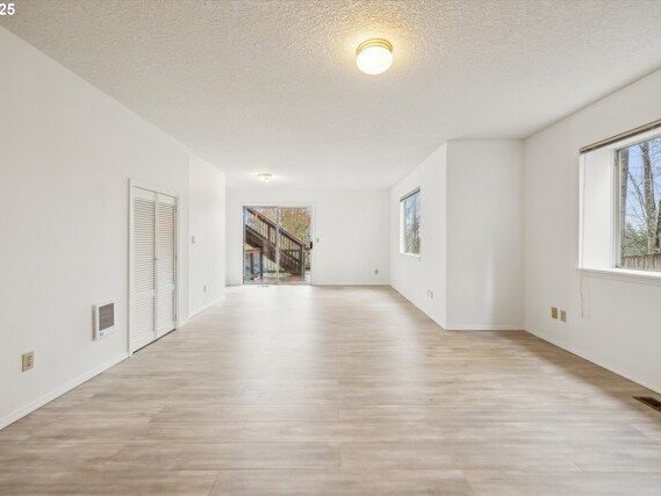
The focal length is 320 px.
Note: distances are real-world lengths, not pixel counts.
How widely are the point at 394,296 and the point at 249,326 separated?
11.2ft

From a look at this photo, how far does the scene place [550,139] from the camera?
12.3ft

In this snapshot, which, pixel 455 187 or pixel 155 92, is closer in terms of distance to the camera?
pixel 155 92

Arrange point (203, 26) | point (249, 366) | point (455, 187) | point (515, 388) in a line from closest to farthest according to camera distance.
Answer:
1. point (203, 26)
2. point (515, 388)
3. point (249, 366)
4. point (455, 187)

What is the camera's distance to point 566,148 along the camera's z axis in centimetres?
348

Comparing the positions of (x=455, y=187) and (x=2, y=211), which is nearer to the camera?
(x=2, y=211)

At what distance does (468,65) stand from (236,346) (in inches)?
138

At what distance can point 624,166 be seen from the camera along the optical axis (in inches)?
119

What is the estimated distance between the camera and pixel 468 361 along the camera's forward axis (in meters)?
3.13

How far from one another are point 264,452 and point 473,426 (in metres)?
1.30

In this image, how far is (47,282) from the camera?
2.35m

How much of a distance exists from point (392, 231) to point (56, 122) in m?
6.93

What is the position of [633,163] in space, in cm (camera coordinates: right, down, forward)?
(280, -78, 293)

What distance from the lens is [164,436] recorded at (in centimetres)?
195

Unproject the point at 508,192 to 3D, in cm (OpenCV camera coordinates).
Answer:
(236, -74, 424)

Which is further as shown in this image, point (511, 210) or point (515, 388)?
point (511, 210)

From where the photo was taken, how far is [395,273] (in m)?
7.88

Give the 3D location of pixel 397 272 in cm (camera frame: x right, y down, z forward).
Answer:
(160, 58, 761)

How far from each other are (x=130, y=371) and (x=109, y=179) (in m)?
1.79

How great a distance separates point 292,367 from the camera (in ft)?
9.82

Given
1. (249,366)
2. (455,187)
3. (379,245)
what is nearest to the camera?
(249,366)

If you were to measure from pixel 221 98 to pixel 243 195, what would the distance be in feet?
18.6

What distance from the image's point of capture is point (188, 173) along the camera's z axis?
4750 mm
